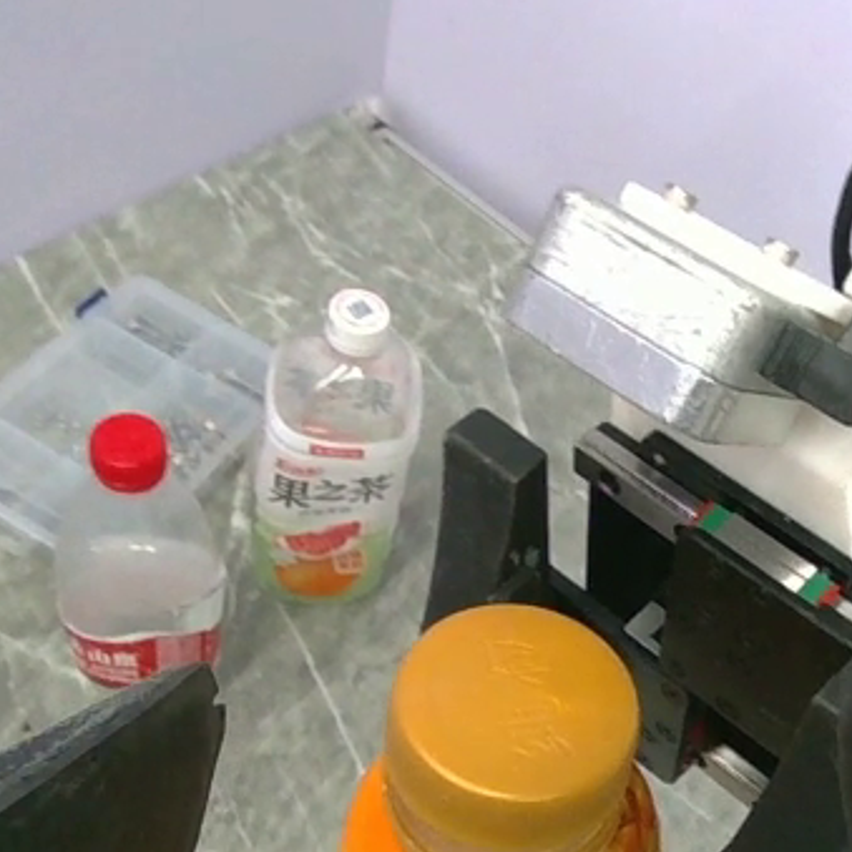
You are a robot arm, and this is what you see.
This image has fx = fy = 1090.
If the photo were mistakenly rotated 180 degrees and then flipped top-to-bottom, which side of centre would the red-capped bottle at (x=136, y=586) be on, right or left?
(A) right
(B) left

A

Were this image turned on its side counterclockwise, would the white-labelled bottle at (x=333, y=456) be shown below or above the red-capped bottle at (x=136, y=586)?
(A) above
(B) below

A

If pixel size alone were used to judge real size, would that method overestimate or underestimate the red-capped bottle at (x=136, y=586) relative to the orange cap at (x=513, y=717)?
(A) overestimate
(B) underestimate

B

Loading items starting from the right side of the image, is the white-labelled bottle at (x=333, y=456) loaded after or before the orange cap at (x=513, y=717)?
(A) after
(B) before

A

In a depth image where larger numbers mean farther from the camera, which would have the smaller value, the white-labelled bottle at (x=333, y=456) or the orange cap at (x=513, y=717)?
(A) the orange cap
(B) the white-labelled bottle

A

